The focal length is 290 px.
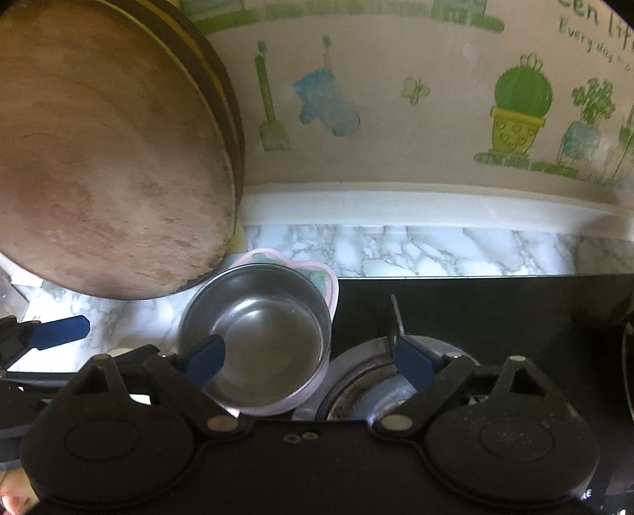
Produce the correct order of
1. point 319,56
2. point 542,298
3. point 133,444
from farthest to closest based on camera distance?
point 542,298 → point 319,56 → point 133,444

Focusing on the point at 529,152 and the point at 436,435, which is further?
the point at 529,152

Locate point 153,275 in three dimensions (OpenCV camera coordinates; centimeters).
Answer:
(-18.3, 0.8, 30.7)

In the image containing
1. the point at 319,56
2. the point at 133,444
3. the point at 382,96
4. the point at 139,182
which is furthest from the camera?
the point at 382,96

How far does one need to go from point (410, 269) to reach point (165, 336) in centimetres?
31.0

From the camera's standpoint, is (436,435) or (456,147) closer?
(436,435)

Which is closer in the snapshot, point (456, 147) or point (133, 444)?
point (133, 444)

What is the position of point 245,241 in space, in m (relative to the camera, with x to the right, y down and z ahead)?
(-0.087, -0.037, 0.384)

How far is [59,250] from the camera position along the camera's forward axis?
0.252m

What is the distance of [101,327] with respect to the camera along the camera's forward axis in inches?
13.27

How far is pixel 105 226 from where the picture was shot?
23.3cm

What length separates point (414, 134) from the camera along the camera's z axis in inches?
11.33

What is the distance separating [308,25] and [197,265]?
265 millimetres

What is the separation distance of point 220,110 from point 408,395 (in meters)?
0.253

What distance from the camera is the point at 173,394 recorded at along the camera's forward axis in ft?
0.215

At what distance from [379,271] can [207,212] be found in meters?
0.210

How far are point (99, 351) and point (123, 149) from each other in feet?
0.954

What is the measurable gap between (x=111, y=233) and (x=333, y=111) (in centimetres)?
25.8

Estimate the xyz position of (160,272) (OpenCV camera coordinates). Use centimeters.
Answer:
(-17.1, 0.4, 30.3)

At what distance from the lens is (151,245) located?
26.2 centimetres

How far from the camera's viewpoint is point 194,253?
0.912 ft

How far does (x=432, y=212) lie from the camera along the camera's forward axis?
1.198 feet

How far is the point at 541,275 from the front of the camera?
0.313 m
